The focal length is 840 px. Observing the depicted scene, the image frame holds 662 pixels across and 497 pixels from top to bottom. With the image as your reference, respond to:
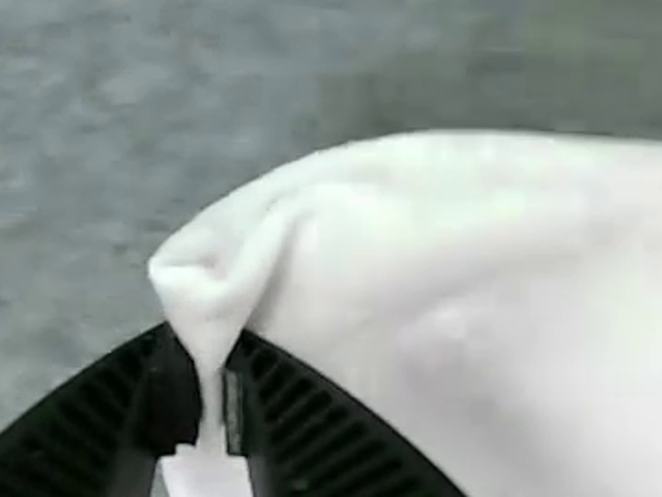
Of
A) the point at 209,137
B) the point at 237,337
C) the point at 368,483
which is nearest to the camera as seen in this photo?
the point at 368,483

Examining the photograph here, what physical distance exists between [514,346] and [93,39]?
0.097 m

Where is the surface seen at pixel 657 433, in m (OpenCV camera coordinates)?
(0.056, 0.032, 0.155)

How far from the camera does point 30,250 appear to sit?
0.170 m

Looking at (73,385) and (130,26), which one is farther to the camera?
(130,26)

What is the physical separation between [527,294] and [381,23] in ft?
0.194

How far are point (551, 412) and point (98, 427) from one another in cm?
8.5

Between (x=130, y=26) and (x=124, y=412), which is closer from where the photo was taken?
(x=124, y=412)

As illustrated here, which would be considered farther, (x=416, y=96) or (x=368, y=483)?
(x=416, y=96)

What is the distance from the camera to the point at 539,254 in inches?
5.81

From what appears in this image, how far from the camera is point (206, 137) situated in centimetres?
16.7

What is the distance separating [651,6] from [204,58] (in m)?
0.089

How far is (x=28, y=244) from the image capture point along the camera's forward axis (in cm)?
17.0

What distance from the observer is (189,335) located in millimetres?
134

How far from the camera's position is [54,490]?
91mm

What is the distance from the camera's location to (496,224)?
145 mm

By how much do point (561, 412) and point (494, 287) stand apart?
26 millimetres

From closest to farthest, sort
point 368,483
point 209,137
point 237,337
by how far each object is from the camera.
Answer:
point 368,483 < point 237,337 < point 209,137

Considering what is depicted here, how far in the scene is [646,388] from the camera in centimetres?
15.4

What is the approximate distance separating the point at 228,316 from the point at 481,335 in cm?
4.5

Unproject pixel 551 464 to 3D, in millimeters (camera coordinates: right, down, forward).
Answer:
(39, 38, 156)

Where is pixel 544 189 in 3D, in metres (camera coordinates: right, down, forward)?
(0.035, -0.010, 0.146)

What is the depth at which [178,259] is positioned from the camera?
0.142m
